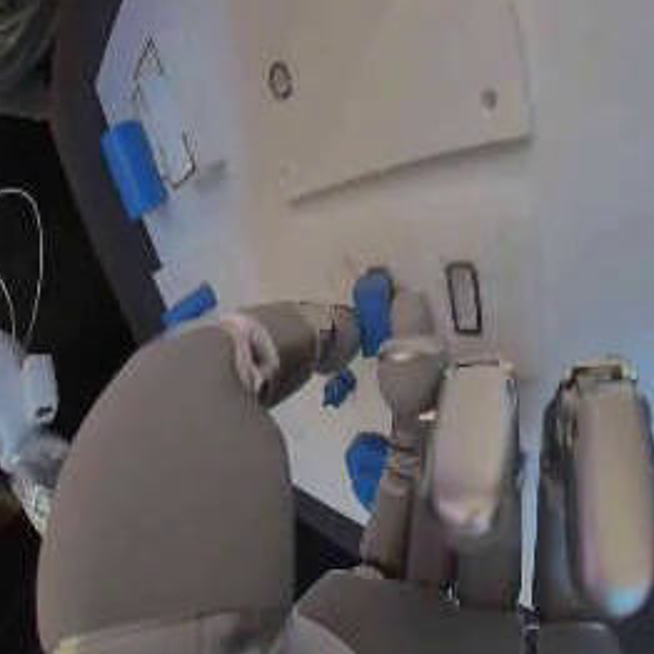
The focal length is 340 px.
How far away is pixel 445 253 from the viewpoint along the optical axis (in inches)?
4.48

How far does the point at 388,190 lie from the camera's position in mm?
126

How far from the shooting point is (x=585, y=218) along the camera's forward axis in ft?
0.271

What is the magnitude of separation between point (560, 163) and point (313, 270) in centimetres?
11.5

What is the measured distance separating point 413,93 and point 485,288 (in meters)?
0.057

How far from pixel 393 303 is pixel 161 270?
0.250 meters

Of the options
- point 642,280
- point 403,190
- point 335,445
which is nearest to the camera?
point 642,280

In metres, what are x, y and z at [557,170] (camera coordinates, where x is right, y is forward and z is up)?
(0.068, 0.083, 0.039)

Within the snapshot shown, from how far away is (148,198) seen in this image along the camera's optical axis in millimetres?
227

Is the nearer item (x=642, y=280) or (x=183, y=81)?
(x=642, y=280)

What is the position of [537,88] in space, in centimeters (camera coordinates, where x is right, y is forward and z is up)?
(5.9, 7.8, 5.7)

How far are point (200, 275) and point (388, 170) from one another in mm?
180

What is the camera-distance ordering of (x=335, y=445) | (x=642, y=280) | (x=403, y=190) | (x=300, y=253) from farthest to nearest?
1. (x=335, y=445)
2. (x=300, y=253)
3. (x=403, y=190)
4. (x=642, y=280)

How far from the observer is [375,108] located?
0.351 ft

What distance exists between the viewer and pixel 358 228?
0.455ft

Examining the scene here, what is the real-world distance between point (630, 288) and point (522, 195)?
4.2 cm

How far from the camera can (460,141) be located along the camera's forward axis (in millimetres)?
93

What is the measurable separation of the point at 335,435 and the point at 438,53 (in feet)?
0.646

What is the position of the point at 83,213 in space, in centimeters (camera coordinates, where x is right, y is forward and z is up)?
(-41.4, 48.6, 16.5)

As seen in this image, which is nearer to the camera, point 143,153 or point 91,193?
point 143,153

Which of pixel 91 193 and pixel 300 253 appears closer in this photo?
pixel 300 253

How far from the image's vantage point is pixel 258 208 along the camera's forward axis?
0.178 meters

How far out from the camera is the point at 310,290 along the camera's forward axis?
17.6 cm
